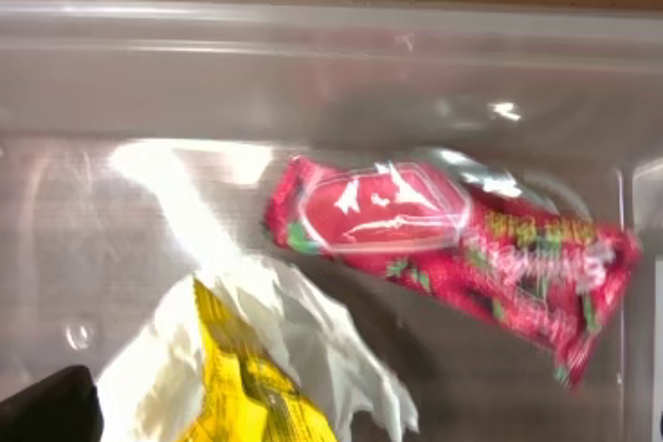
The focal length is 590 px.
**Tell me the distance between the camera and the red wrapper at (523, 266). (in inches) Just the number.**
7.5

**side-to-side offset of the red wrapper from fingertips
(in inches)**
1.8 right

